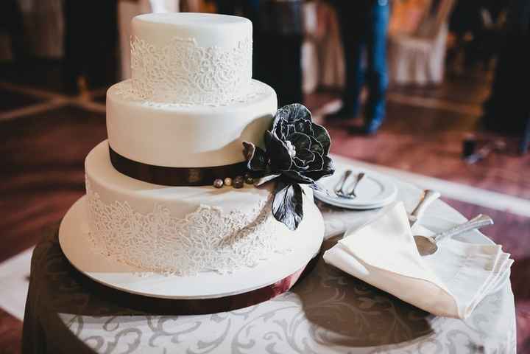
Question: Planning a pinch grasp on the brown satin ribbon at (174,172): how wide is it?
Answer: 22 mm

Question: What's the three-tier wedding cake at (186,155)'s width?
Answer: 301 mm

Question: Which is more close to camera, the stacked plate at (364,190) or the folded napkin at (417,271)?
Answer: the folded napkin

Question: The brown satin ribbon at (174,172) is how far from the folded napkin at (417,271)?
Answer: 342 mm

